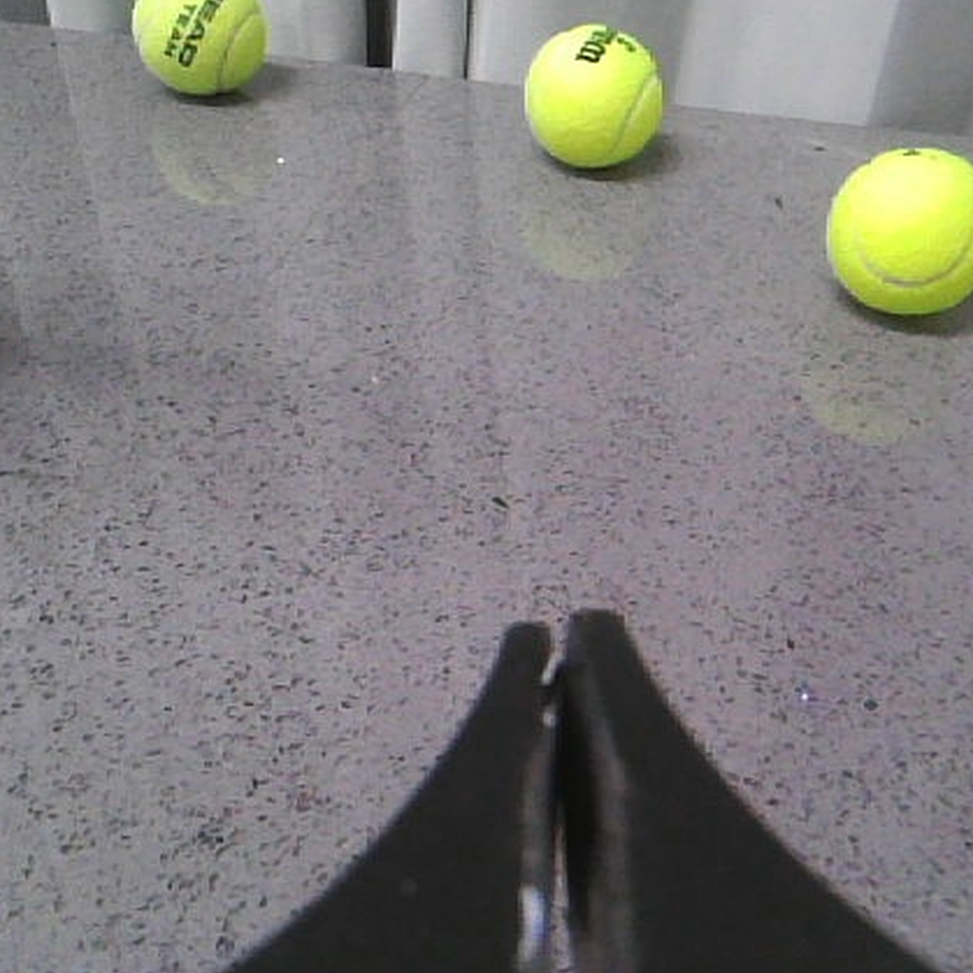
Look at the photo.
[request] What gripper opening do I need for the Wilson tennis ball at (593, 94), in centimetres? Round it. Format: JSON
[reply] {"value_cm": 7}
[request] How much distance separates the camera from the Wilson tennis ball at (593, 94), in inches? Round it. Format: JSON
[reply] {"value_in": 21}
